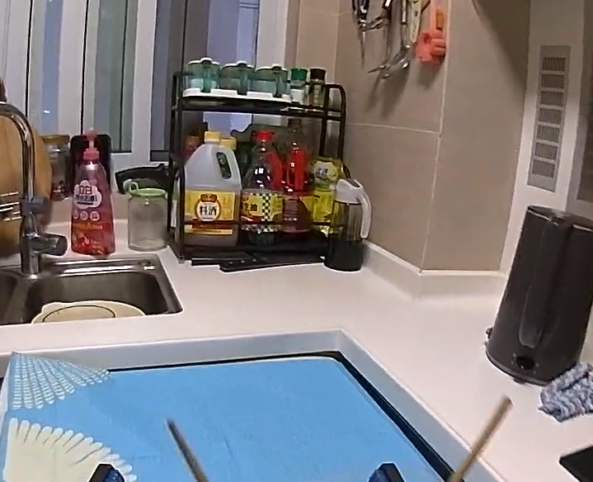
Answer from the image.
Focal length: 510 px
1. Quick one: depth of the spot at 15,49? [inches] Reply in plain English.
Along the camera's viewing axis, the spot at 15,49 is 43.5 in out.
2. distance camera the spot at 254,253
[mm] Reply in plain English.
The spot at 254,253 has a depth from the camera of 1132 mm.
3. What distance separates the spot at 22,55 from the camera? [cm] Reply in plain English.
The distance from the camera to the spot at 22,55 is 111.8 cm.
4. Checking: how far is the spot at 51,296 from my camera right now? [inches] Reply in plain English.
The camera sees the spot at 51,296 at a depth of 38.3 in.
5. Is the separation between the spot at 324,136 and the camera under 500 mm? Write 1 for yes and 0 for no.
0
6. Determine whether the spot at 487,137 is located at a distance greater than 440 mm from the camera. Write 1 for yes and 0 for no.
1
